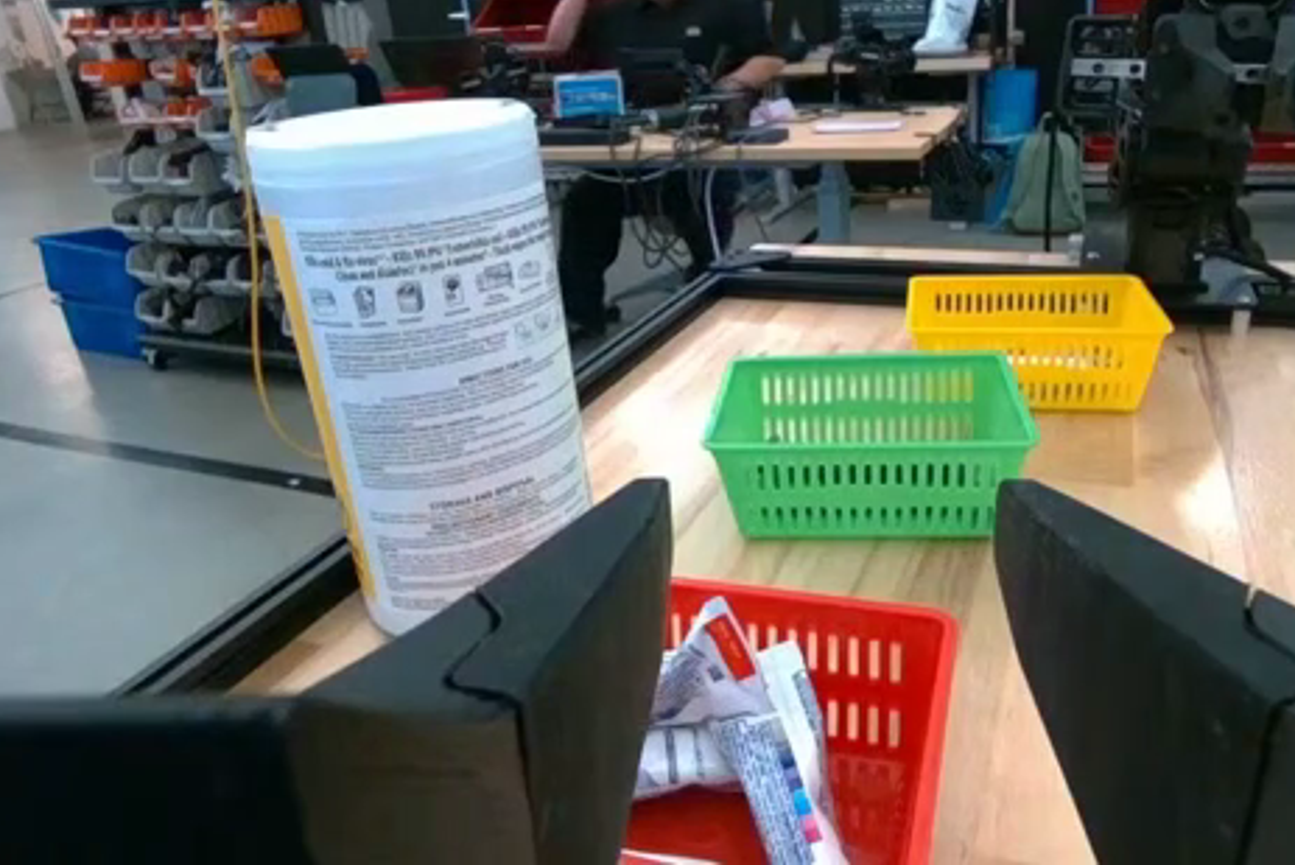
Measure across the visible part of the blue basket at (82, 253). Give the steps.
Real size ≈ 27.4 cm
Edges: (83, 230), (93, 304)
Size in the image = √((93 − 83)² + (304 − 230)²) = 75 px
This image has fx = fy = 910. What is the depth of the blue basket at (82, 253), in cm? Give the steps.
Distance from the camera = focal length × real size / size in the image = 910 × 27.4 / 75 = 332.5 cm
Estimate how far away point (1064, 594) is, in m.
0.087
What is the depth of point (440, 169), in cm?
31.4
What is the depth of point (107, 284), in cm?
321.2
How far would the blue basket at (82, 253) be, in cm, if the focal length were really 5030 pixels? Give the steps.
Distance from the camera = focal length × real size / size in the image = 5030 × 27.4 / 75 = 1837.6 cm
